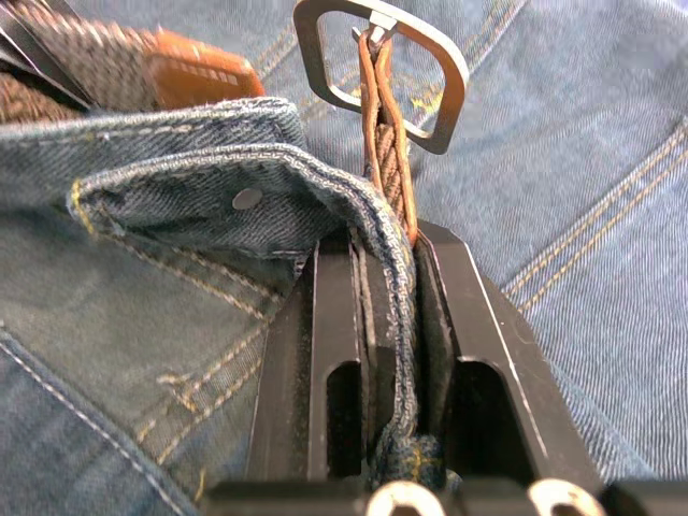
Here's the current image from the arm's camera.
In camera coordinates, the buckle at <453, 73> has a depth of 99 millimetres.
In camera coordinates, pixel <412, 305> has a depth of 67 millimetres.
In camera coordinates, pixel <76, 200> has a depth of 90 millimetres.
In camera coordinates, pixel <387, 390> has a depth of 62 millimetres.
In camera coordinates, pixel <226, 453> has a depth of 85 millimetres.
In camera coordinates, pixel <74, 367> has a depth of 93 millimetres.
